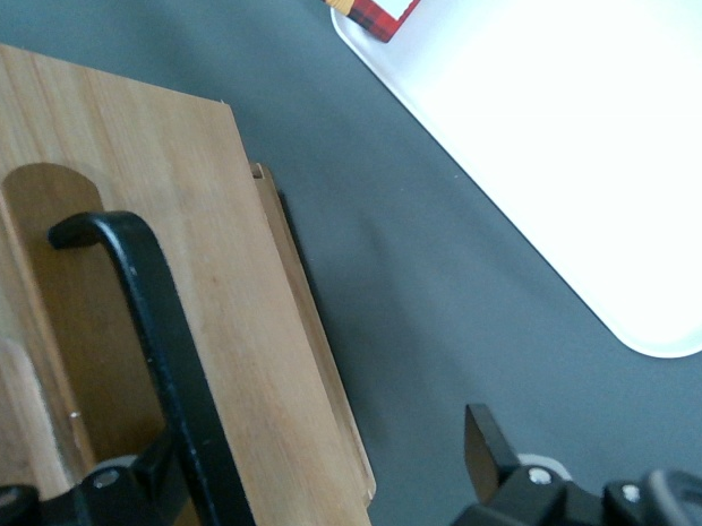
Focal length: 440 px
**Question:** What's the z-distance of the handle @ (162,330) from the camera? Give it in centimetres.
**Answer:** Around 11 centimetres.

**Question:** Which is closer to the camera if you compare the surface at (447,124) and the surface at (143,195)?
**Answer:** The surface at (143,195).

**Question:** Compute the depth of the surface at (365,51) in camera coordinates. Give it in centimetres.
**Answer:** Around 36 centimetres.

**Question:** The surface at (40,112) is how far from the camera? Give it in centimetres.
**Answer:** Around 14 centimetres.

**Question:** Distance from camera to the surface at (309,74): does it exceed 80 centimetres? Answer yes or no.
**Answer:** No.

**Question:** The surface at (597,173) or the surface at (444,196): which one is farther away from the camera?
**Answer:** The surface at (444,196).

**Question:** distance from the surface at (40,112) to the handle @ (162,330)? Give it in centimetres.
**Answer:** Around 9 centimetres.

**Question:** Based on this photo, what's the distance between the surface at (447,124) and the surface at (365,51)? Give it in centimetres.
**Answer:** Around 9 centimetres.

